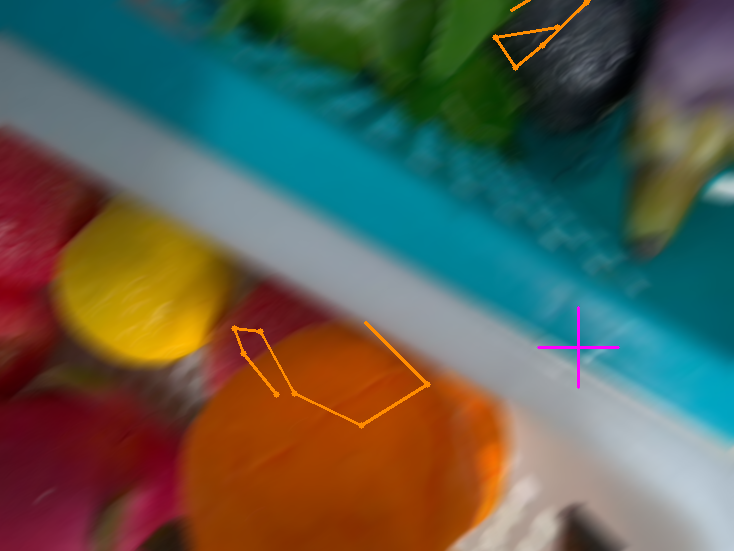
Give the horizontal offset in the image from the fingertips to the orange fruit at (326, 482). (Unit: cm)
left 0.6
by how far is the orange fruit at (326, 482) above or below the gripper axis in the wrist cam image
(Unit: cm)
up 2.5
